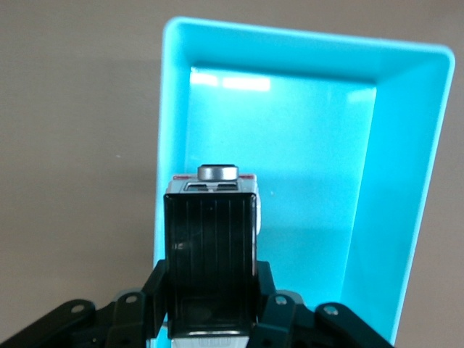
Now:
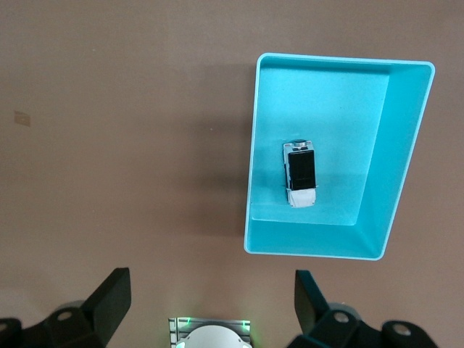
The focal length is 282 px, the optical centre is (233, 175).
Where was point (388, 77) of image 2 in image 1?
[374, 90]
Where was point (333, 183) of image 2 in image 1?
[303, 244]
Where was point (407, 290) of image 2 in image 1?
out of view
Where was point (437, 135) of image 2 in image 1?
[447, 175]
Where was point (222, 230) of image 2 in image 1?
hidden
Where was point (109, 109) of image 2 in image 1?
out of view
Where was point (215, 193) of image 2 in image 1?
[121, 259]
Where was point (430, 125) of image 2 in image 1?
[436, 160]
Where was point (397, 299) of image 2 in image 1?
out of view
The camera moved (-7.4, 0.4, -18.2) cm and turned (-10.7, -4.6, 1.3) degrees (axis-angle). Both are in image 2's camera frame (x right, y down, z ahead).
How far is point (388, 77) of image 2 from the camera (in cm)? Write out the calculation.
Same point in image 1: (374, 90)
Lens distortion: small
Corrected for the turn = (374, 90) rotated by (10.7, 4.6, -1.3) degrees = (414, 18)
Disparity in y = 18 - 77 = -59 px
Pixels from centre = 18 - 175 = -157 px
Depth = (focal length * move down - pixels from centre * move ahead) / disparity = (282 * 0.4 - (-157) * (-18.2)) / (-59) = (112.8 - 2857.4) / (-59) = -2744.6 / (-59) = 46.5 cm
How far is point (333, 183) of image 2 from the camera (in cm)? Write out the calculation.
Same point in image 1: (303, 244)
Lens distortion: small
Corrected for the turn = (303, 244) rotated by (10.7, 4.6, -1.3) degrees = (326, 189)
Disparity in x = 326 - 333 = -7 px, too small to triangulate
Depth by eye ~ 54.2 cm
